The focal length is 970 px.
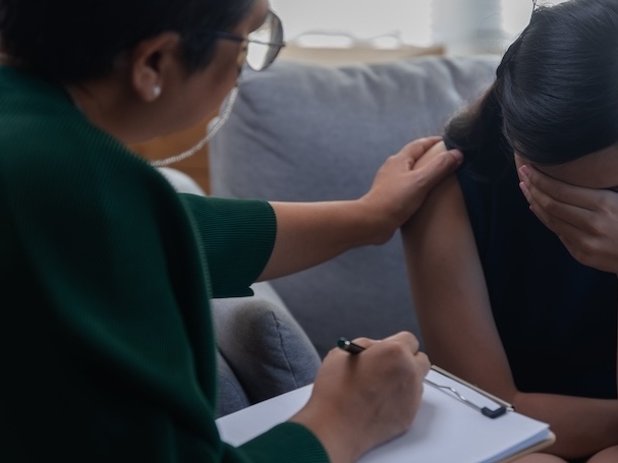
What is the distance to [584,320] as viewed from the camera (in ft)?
4.42

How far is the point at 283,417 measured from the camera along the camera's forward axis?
0.99 m

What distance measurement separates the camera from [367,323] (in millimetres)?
1714

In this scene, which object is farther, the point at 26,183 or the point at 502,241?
the point at 502,241

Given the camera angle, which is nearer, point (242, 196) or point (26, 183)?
point (26, 183)

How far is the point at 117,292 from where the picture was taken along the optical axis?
685mm

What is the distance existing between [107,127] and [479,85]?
118 cm

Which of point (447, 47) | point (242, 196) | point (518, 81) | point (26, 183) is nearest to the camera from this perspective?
point (26, 183)

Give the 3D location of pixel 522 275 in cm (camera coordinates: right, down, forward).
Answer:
(30, 6, 135)

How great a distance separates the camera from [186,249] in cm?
73

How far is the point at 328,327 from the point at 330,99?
0.41 m

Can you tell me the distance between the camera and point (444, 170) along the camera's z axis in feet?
4.30

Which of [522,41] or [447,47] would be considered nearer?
[522,41]

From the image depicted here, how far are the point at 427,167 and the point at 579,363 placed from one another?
1.16 ft

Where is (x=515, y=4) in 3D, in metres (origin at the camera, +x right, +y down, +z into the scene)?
(0.52, -0.57, 2.41)

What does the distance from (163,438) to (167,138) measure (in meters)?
1.81

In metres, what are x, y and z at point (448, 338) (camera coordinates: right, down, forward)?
(0.18, 0.14, 1.27)

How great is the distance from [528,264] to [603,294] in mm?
111

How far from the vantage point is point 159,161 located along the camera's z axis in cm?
236

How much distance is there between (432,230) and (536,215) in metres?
0.14

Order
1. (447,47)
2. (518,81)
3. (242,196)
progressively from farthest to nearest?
1. (447,47)
2. (242,196)
3. (518,81)

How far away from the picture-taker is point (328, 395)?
0.91 metres

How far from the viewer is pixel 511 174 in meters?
1.32
